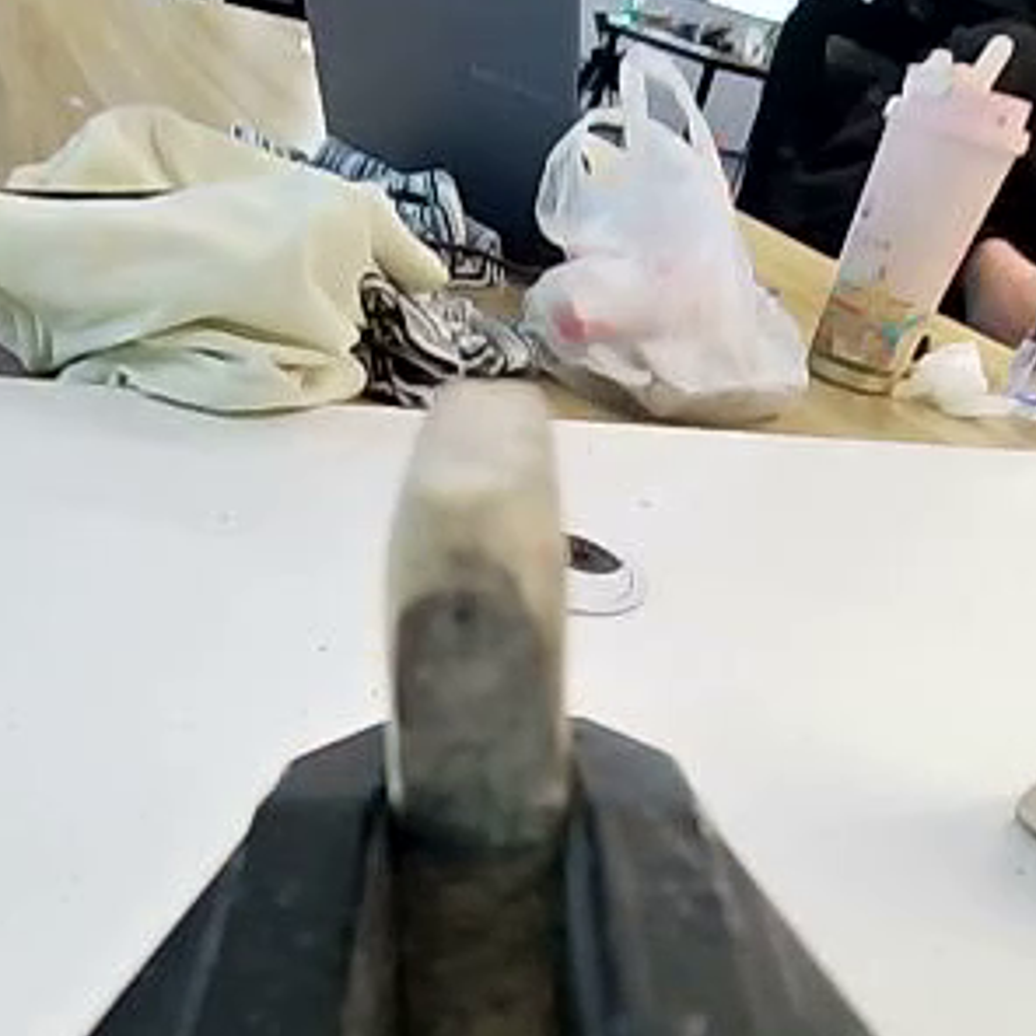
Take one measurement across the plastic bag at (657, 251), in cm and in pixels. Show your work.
Actual span ≈ 12.0 cm
Edges: (525, 311), (733, 218)
Span in the image = √((733 - 525)² + (311 - 218)²) = 228 px
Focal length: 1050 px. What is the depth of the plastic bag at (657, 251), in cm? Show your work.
Distance from the camera = focal length · actual span / span in the image = 1050 · 12.0 / 228 = 55.3 cm
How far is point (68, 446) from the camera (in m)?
0.35
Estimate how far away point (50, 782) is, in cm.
23.3
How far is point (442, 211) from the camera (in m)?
0.65
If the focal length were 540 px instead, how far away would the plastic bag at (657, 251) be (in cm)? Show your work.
Distance from the camera = focal length · actual span / span in the image = 540 · 12.0 / 228 = 28.4 cm
